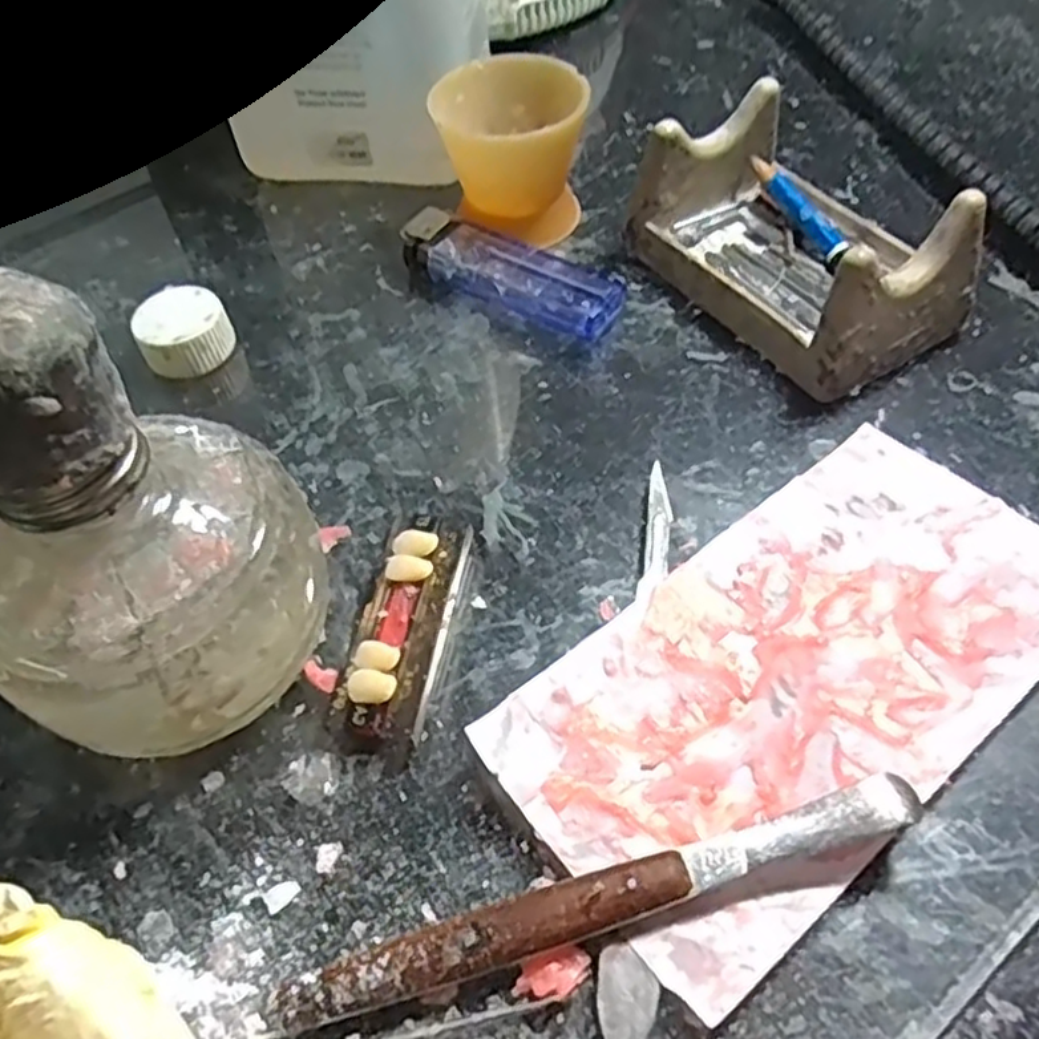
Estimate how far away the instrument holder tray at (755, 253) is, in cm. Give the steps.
Edge pixels: (643, 148), (964, 323)
True size across the view ≈ 11.4 cm
Apparent size = √((964 − 643)² + (323 − 148)²) = 366 px
Focal length ≈ 860 px
Distance from the camera = focal length × true size ÷ apparent size = 860 × 11.4 ÷ 366 = 26.8 cm
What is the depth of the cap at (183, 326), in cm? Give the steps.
Edge pixels: (131, 332), (235, 332)
True size across the view ≈ 3.4 cm
Apparent size = 235 − 131 = 104 px
Distance from the camera = focal length × true size ÷ apparent size = 860 × 3.4 ÷ 104 = 28.1 cm
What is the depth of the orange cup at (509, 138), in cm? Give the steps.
Edge pixels: (527, 53), (529, 243)
True size across the view ≈ 6.7 cm
Apparent size = √((529 − 527)² + (243 − 53)²) = 190 px
Distance from the camera = focal length × true size ÷ apparent size = 860 × 6.7 ÷ 190 = 30.3 cm
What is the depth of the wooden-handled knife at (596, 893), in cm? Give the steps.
Edge pixels: (272, 1020), (911, 790)
True size across the view ≈ 13.4 cm
Apparent size = √((911 − 272)² + (1020 − 790)²) = 679 px
Distance from the camera = focal length × true size ÷ apparent size = 860 × 13.4 ÷ 679 = 17.0 cm
